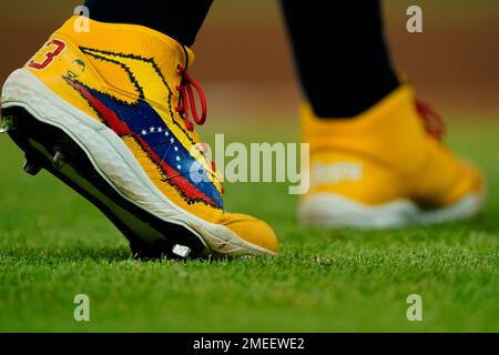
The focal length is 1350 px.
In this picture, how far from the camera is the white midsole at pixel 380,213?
Around 6.9 feet
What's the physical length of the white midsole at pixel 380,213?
Around 0.9 feet
